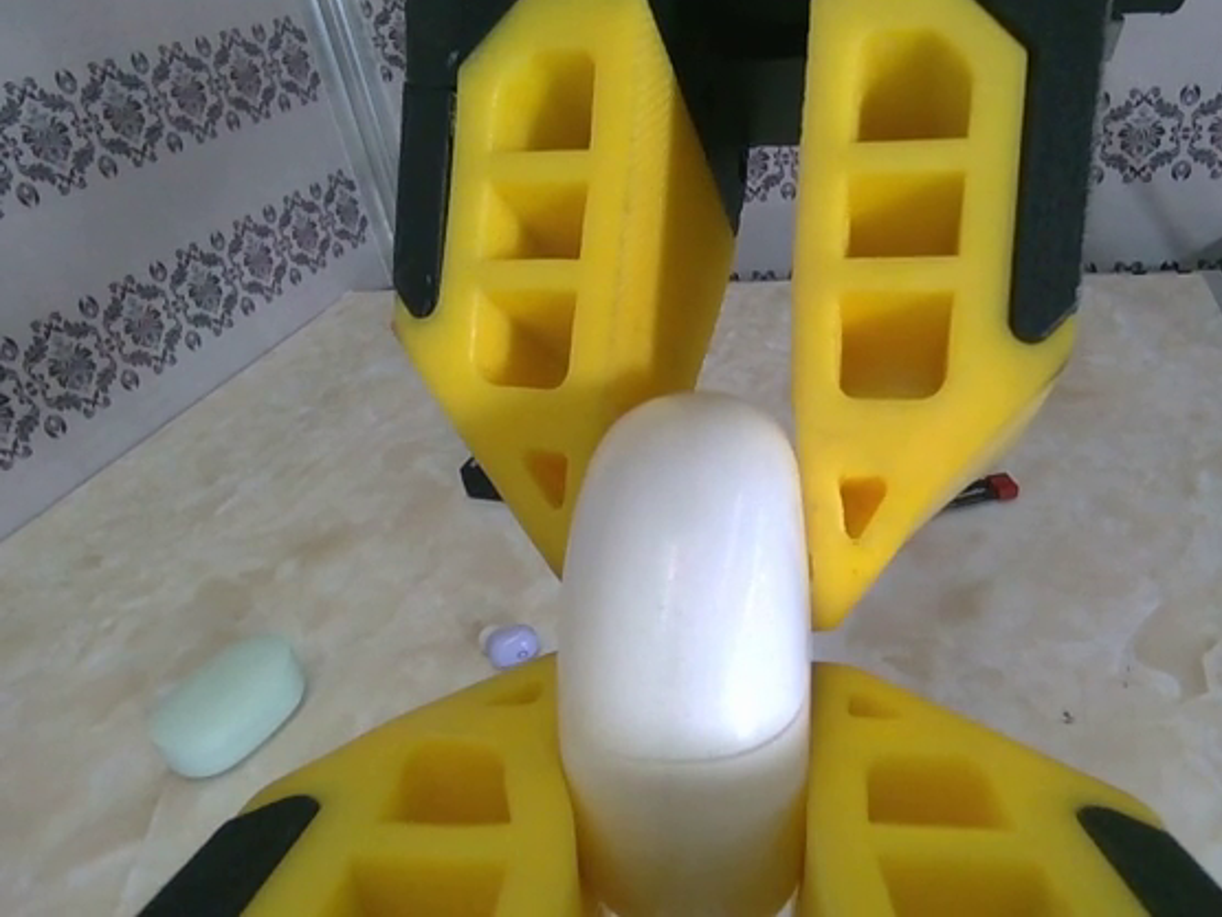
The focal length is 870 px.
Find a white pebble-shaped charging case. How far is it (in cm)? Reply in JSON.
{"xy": [682, 588], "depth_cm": 6.4}
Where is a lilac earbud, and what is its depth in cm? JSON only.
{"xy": [513, 641], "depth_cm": 36.3}
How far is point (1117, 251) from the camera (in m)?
0.677
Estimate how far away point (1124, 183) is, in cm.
65.2
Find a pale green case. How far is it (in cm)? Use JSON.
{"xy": [227, 704], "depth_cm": 34.0}
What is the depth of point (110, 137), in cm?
58.4
